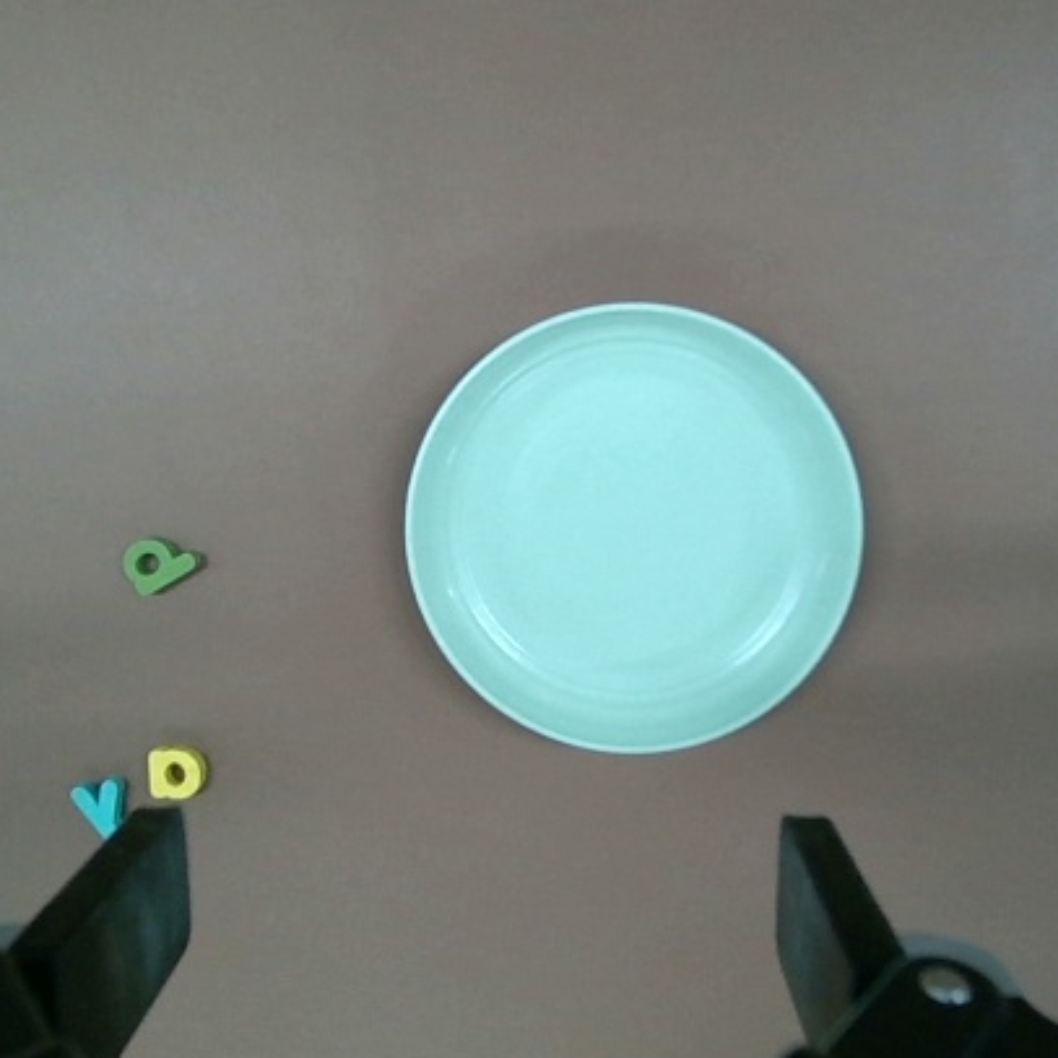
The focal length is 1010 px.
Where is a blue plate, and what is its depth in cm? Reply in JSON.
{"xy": [635, 505], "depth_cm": 45.4}
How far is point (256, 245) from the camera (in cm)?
45.7
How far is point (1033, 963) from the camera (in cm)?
47.0
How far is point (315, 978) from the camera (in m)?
0.492
